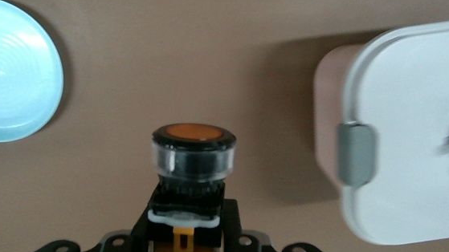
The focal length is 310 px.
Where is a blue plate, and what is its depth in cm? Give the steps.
Pixel: (7, 74)
Endpoints: (7, 3), (7, 140)
Size in pixels = 140 − 3 = 137 px
Real size ≈ 17.7 cm
Depth = focal length × real size ÷ size in pixels = 310 × 17.7 ÷ 137 = 40.1 cm
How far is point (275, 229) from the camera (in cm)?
50.1
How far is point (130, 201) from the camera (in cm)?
46.8
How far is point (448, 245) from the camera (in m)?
0.539
